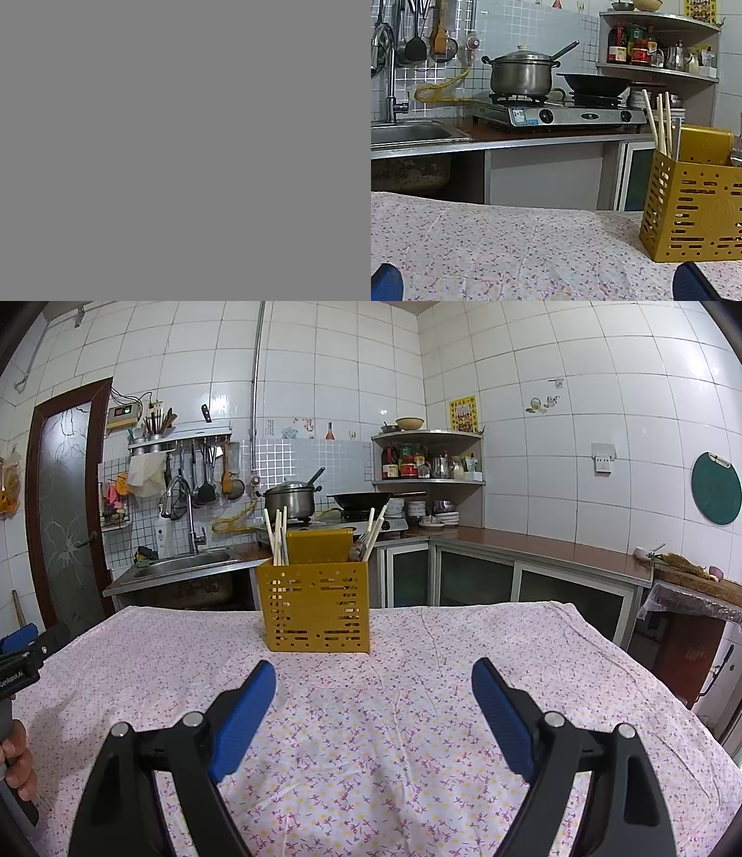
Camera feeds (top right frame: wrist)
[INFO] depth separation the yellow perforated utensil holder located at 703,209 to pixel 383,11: 2.5 feet
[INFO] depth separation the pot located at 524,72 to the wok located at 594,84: 0.8 feet
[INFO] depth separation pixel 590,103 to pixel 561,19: 0.8 feet
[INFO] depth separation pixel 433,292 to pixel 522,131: 2.8 feet
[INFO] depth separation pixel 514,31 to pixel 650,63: 0.8 feet
